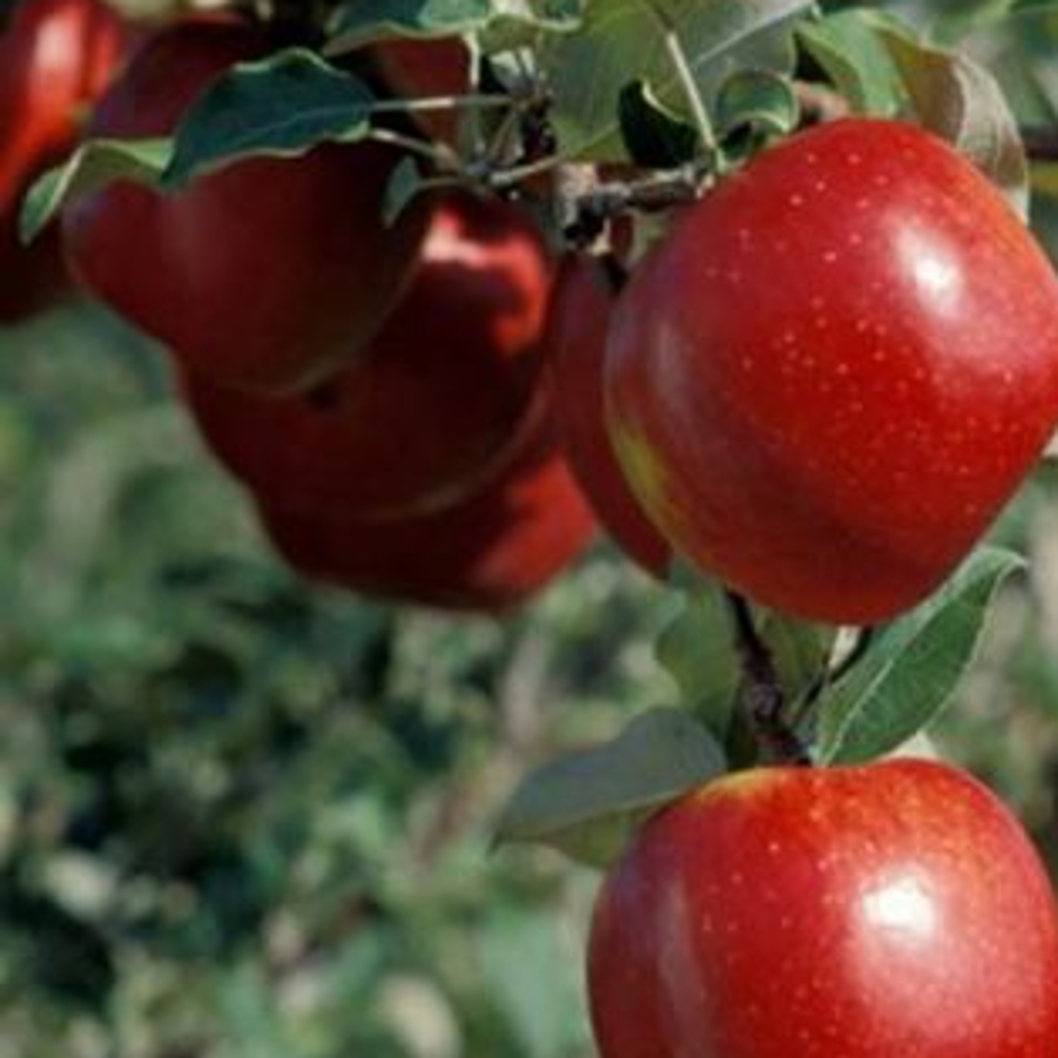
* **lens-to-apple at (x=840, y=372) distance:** 26.8 in
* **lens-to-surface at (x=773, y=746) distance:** 29.1 in
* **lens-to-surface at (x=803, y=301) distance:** 26.8 in
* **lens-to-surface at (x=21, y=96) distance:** 36.3 in
